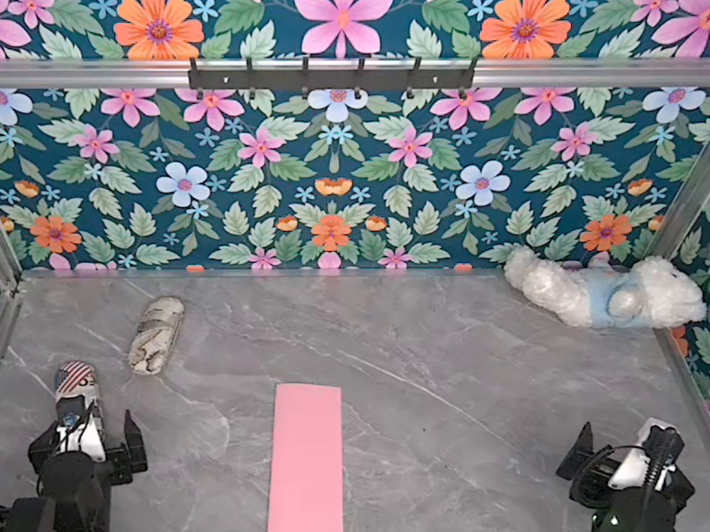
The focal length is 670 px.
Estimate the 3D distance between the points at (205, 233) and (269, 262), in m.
0.132
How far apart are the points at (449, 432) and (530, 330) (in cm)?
25.7
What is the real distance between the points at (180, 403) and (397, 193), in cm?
50.3
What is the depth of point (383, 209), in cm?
115.6
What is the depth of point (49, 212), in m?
1.161
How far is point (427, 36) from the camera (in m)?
0.923
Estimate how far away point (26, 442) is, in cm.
101.2
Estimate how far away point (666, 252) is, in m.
1.187
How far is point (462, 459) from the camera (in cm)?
99.1
